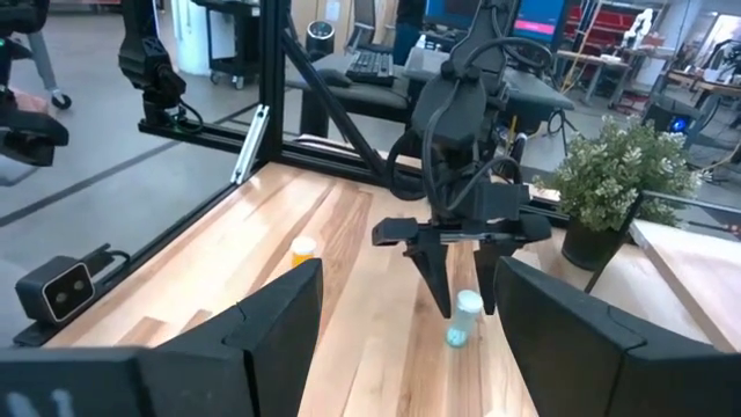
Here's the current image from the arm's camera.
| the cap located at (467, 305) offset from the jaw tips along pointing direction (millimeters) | 223 |
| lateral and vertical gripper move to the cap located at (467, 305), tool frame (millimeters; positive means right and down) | 82, 165 |
